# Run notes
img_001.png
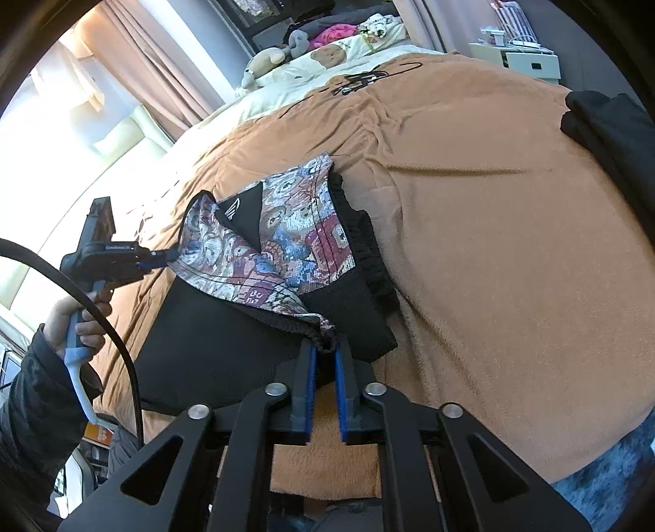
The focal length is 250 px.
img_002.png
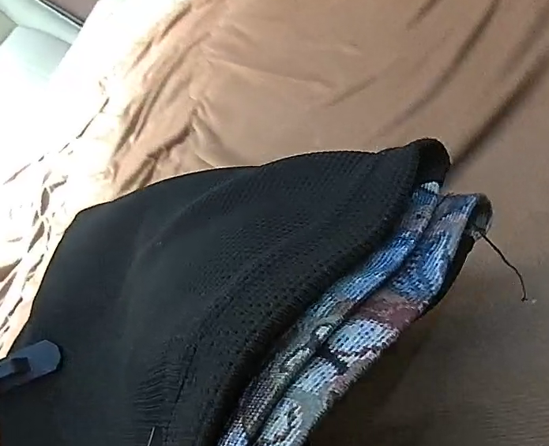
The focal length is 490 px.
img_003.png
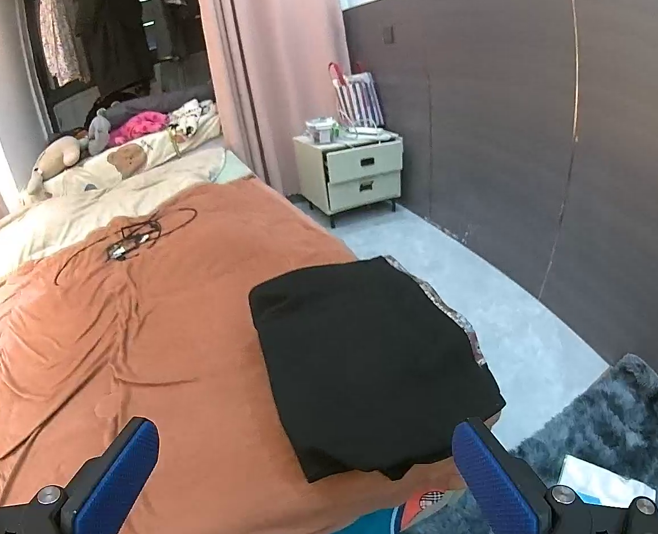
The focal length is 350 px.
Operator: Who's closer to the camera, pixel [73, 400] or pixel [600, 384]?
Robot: pixel [73, 400]
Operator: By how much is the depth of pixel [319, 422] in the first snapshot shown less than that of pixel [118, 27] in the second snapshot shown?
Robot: 87.3 cm
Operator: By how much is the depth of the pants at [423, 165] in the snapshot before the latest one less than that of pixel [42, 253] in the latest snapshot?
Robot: 85.0 cm
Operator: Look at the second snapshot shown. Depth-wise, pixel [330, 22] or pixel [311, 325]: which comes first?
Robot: pixel [311, 325]
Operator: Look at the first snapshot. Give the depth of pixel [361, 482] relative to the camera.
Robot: 11.5 cm
